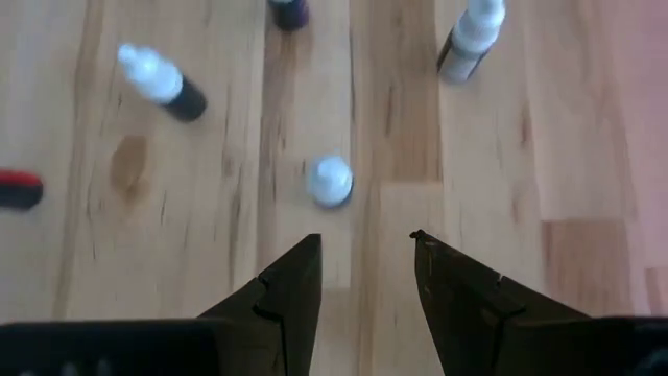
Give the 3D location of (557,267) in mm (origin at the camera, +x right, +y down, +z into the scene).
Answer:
(98, 35, 150)

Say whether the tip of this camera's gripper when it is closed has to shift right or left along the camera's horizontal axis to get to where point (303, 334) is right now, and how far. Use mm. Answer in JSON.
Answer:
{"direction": "left", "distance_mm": 19}

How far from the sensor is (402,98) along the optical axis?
0.17 metres

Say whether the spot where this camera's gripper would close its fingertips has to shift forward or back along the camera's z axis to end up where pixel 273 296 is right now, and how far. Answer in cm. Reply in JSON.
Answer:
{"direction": "back", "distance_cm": 4.3}

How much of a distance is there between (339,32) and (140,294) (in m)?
0.16

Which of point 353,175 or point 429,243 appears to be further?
point 353,175

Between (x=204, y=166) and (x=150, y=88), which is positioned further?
(x=204, y=166)

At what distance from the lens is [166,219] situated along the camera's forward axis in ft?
0.53

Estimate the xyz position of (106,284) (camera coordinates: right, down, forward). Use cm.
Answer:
(-10.9, 4.5, 15.7)

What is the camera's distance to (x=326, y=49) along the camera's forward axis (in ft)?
0.56

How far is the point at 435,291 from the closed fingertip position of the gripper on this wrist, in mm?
28

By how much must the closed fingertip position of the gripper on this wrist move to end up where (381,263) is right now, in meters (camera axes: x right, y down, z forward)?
(0.008, 0.015, 0.045)

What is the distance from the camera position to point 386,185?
6.27 inches

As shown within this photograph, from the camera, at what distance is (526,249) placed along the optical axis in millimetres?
152

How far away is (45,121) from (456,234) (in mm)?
213

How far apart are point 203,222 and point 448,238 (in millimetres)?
115

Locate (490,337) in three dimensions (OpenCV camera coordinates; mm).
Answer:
(28, 28, 63)

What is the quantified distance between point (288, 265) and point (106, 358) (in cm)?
4.7

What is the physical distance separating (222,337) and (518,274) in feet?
0.49

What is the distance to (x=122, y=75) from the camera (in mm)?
174

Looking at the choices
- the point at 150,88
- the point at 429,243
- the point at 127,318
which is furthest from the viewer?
the point at 127,318

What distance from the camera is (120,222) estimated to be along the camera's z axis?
16.1cm

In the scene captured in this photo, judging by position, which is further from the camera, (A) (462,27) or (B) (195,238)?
(B) (195,238)

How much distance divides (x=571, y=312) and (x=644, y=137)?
15.0cm

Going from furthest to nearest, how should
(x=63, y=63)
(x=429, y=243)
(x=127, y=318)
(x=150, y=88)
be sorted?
(x=63, y=63) → (x=127, y=318) → (x=150, y=88) → (x=429, y=243)

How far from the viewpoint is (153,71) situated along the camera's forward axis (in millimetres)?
132

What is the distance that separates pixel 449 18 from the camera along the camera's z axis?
0.17m
